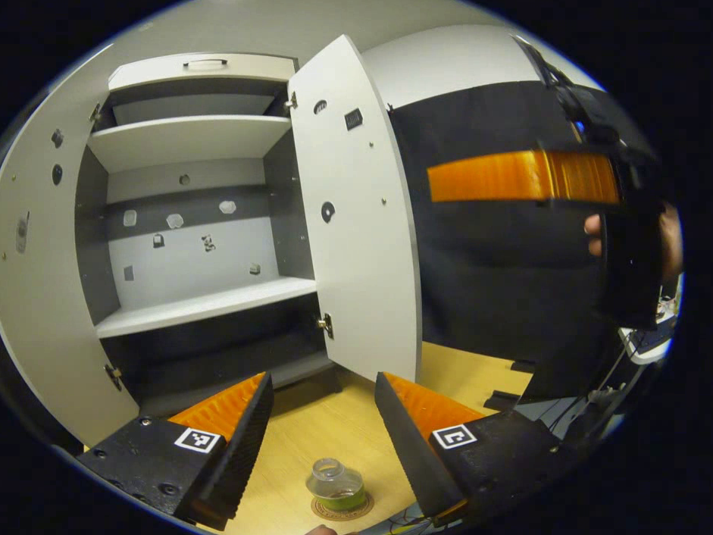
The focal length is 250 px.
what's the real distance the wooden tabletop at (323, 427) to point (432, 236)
0.956 m
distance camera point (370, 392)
0.544 m
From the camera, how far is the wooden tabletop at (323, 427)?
0.424 m
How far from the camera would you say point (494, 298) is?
1.103 m
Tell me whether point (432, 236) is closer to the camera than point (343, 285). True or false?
False
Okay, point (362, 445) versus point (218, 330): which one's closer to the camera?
Point (362, 445)
